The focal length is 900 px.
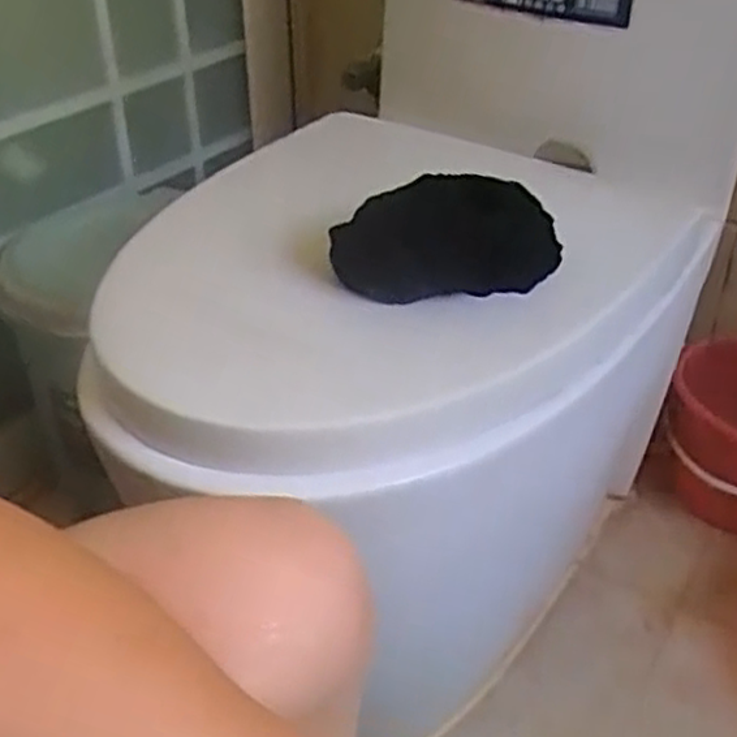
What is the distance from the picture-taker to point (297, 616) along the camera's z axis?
0.340 meters

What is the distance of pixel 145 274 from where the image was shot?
2.055 feet

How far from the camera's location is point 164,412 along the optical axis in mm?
513

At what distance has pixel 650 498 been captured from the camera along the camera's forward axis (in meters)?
1.074

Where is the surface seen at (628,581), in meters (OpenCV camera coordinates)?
(0.296, 0.243, 1.014)

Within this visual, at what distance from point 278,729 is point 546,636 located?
687mm

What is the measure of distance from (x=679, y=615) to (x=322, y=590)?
728 mm

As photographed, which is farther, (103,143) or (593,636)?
(103,143)

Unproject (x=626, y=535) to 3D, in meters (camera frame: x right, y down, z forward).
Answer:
(0.305, 0.197, 1.048)

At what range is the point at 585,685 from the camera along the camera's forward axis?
0.841 m

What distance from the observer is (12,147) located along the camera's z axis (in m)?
1.017

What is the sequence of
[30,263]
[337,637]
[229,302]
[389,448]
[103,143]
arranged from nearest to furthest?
1. [337,637]
2. [389,448]
3. [229,302]
4. [30,263]
5. [103,143]

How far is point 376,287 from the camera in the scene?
0.606 m

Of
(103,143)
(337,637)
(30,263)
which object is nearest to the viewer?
(337,637)

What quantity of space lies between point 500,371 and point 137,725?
0.324 meters

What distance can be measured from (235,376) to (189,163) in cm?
77.4

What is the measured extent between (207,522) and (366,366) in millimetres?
197

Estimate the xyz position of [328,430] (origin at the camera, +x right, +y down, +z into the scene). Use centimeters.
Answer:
(-2.2, 3.4, 49.4)

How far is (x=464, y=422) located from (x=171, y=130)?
32.88 inches

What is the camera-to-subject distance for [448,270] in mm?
607

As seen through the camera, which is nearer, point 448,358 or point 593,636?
point 448,358

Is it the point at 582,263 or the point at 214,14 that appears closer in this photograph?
the point at 582,263

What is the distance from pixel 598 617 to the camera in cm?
95.6
